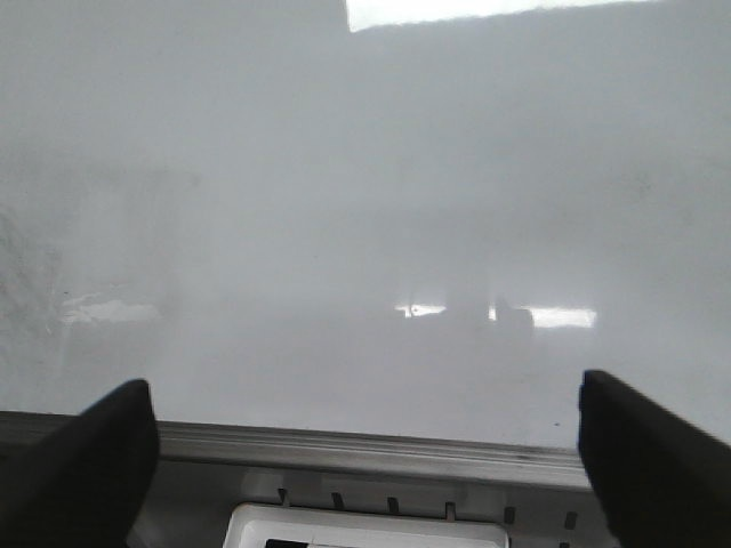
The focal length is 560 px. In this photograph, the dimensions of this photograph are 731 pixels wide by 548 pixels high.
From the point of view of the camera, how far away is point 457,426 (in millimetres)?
280

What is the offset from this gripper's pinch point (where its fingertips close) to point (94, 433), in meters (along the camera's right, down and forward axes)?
(-0.045, -0.004, -0.027)

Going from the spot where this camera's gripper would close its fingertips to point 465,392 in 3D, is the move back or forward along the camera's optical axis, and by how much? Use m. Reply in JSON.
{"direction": "forward", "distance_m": 0.162}

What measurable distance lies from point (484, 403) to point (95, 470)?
21.7 centimetres

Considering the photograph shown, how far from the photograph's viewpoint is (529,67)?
273 millimetres

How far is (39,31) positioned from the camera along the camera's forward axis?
319 mm

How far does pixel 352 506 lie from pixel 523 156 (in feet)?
0.91

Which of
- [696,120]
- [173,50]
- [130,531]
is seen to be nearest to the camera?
[130,531]

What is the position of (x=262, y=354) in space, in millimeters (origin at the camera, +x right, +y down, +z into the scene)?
(-57, 49, 297)

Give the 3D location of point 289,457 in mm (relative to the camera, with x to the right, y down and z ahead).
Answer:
(-42, 101, 290)

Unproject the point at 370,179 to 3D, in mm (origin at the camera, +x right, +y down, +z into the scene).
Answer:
(0, -42, 287)

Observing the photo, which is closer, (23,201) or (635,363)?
(635,363)

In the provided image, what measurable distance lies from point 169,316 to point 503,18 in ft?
0.76

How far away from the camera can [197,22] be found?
11.91 inches

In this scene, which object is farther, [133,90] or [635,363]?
[133,90]

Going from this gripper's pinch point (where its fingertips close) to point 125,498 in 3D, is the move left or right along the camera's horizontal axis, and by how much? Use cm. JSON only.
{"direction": "left", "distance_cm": 4.3}

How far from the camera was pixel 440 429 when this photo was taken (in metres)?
0.28

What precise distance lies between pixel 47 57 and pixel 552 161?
0.28 metres

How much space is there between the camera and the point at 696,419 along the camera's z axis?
26.2cm

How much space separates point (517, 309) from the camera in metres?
0.28

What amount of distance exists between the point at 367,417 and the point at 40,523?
8.68 inches

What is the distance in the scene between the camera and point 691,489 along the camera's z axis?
79 millimetres

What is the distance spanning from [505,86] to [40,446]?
250mm

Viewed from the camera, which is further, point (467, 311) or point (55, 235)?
point (55, 235)

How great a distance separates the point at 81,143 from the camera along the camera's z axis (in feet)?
1.04

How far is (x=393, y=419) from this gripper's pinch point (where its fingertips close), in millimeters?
175

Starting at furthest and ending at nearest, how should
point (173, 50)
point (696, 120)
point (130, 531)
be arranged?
point (173, 50) > point (696, 120) > point (130, 531)
